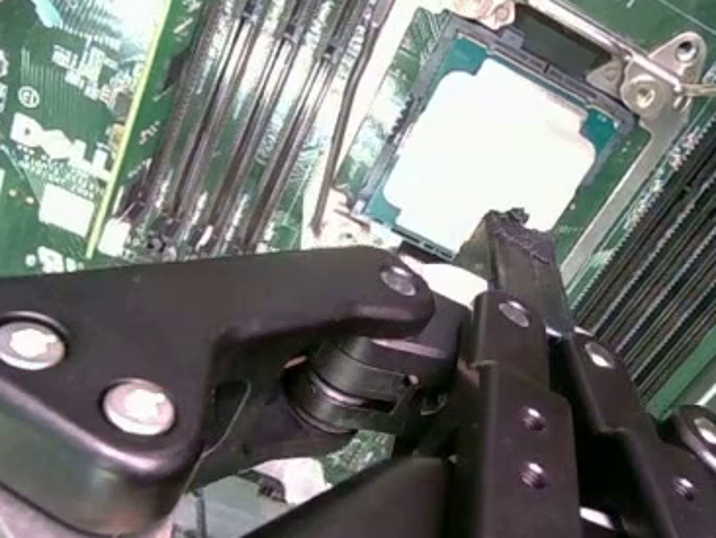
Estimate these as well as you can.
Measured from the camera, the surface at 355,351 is 11 centimetres away.
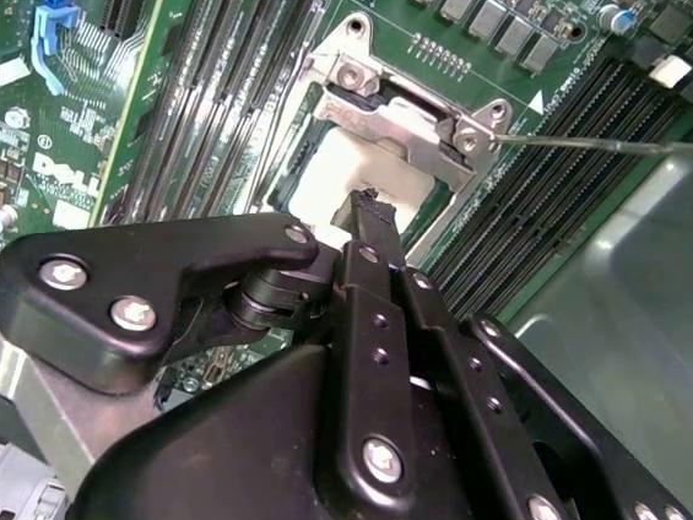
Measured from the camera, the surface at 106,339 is 7 centimetres away.
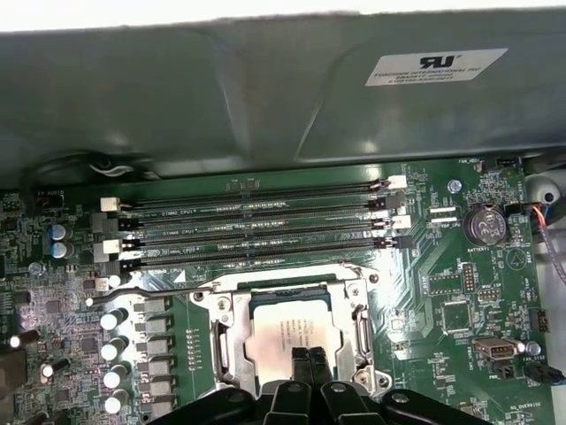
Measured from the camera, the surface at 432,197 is 20 centimetres away.
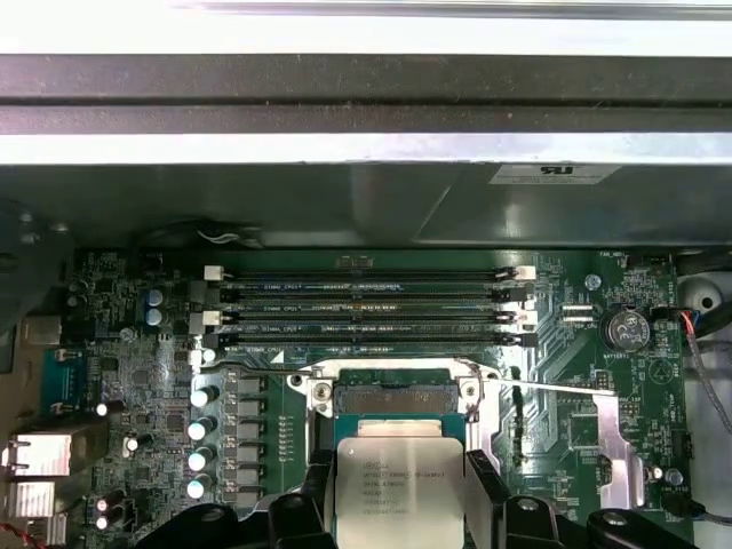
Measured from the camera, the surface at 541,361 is 22 centimetres away.
